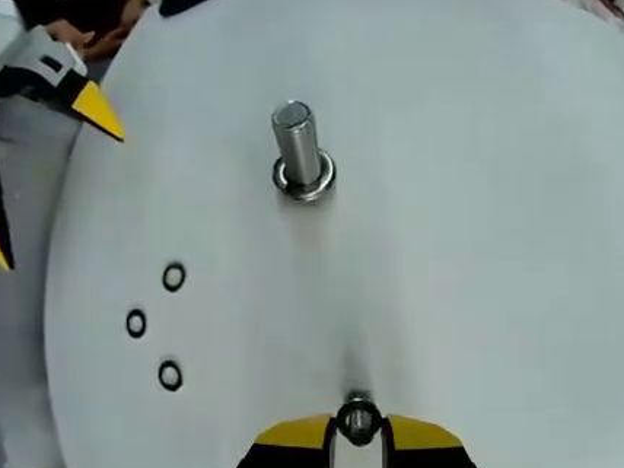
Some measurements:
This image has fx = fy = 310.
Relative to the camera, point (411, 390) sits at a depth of 145 mm.
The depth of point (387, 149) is 200 mm.
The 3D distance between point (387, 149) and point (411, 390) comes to 152 mm.
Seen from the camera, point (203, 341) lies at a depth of 168 mm.
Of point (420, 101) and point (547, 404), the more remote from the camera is point (420, 101).
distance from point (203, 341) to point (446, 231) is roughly 161 mm
